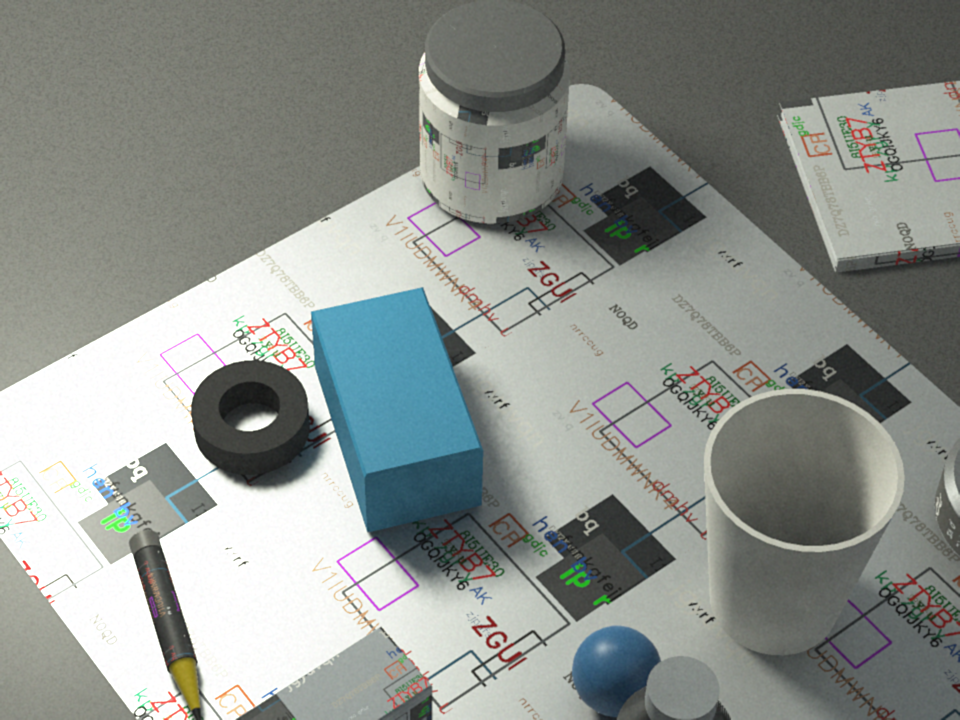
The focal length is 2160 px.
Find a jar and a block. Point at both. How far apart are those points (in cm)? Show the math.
Jar: pixel (493, 111), depth ≈ 115.1 cm
Block: pixel (397, 409), depth ≈ 107.8 cm
Gap across the image ≈ 16.5 cm
Depth gap = 115.1 - 107.8 = 7.3 cm
Distance = √(gap across the image² + depth gap²) = √(16.5² + 7.3²) = 18.0 cm
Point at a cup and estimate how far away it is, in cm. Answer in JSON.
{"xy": [797, 497], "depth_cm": 105.8}
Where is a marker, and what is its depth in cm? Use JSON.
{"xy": [167, 615], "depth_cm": 104.2}
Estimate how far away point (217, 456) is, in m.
1.107
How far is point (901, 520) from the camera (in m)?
1.102
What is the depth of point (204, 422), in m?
1.110
